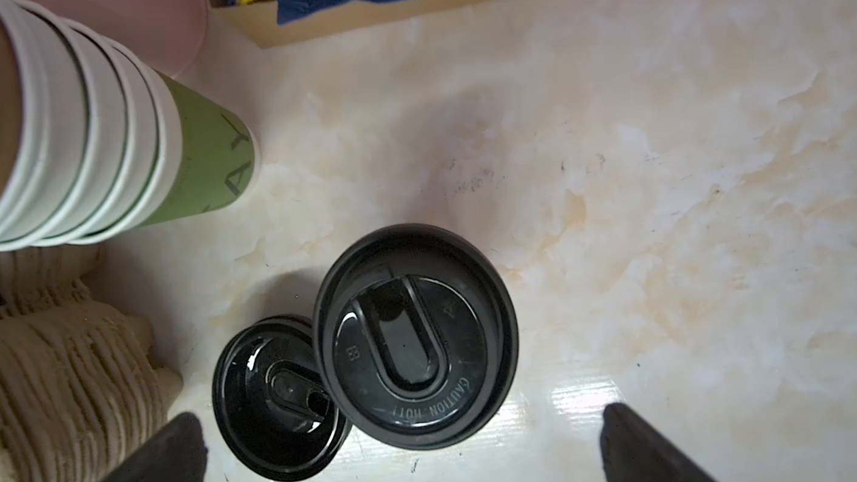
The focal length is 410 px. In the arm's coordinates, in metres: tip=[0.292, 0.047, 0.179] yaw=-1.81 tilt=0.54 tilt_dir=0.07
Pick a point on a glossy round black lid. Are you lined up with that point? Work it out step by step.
Glossy round black lid: pixel (415, 338)
Where the gripper would land: (435, 347)
Error right in the picture ≈ -0.008 m
Error up in the picture ≈ 0.003 m
Picture right, in the arm's axes = (cos(yaw), sin(yaw)) = (cos(-1.81), sin(-1.81)) = (-0.237, -0.972)
Picture up, in the arm's axes = (-sin(yaw), cos(yaw)) = (0.972, -0.237)
Move = error right × picture right + error up × picture up = -0.008 × (-0.237, -0.972) + 0.003 × (0.972, -0.237) = (0.005, 0.007) m
Target = tip + move = (0.292, 0.047) + (0.005, 0.007) = (0.297, 0.054) m
Length of the move = √(0.005² + 0.007²) = 0.009 m
Lined up (within 0.02 m)? 0.009 < 0.02, so yes
